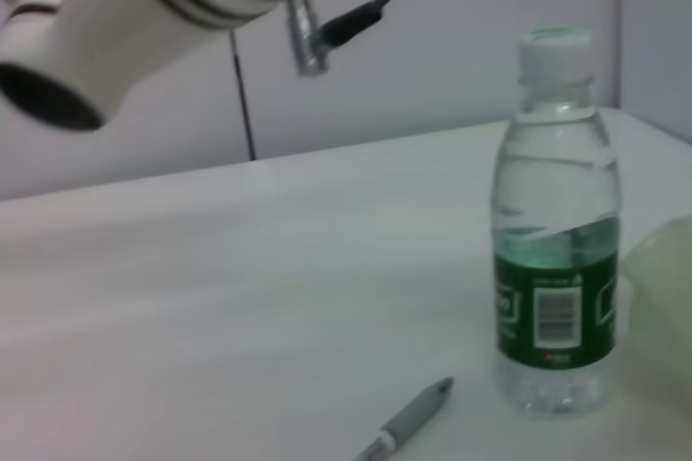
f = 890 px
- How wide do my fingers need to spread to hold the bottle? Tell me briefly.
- The bottle: about 5.7 cm.
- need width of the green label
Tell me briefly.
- Maybe 5.5 cm.
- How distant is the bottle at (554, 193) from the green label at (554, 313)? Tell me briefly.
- Looks like 5.6 cm.
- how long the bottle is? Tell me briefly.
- Maybe 17.9 cm.
